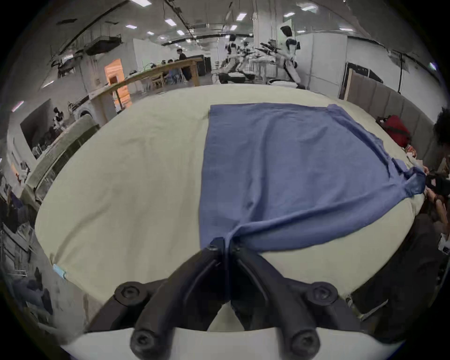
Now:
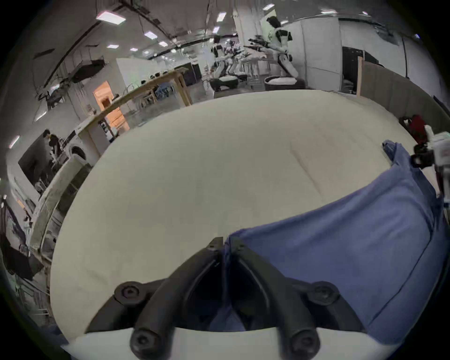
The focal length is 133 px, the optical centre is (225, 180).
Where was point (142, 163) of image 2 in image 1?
[170, 105]
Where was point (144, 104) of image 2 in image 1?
[151, 87]
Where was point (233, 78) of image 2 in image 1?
[241, 76]
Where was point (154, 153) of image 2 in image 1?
[178, 101]
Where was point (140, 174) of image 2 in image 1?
[169, 108]
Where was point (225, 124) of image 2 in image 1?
[228, 93]
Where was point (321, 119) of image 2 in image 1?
[294, 98]
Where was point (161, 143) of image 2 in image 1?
[183, 98]
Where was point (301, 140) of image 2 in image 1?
[273, 101]
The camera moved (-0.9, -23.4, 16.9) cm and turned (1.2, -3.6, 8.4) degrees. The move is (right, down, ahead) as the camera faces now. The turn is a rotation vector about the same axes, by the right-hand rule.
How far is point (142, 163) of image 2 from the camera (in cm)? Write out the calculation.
In image 1: (170, 105)
Lens distortion: too large to triangulate
Estimated depth ≈ 34.9 cm
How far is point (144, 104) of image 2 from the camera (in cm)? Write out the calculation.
In image 1: (151, 87)
Lens distortion: too large to triangulate
Estimated depth ≈ 462.8 cm
